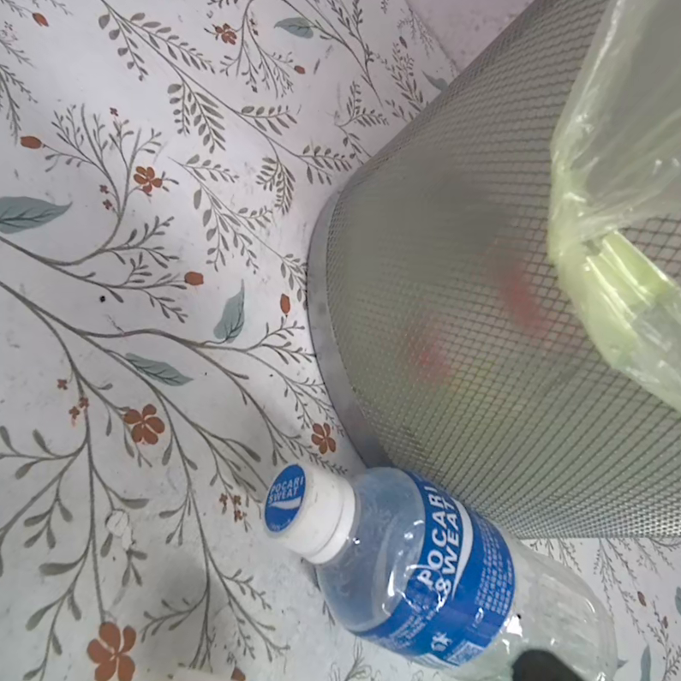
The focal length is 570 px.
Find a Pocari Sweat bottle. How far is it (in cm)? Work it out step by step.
Pixel: (429, 582)
Opposite edges: (396, 651), (481, 516)
Apparent span = √((481 − 396)² + (651 − 516)²) = 160 px
Physical span ≈ 5.5 cm
Depth = focal length × physical span / apparent span = 570 × 5.5 / 160 = 19.6 cm
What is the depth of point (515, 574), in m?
0.215
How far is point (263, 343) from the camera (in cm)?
26.7
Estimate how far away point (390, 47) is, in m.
0.410
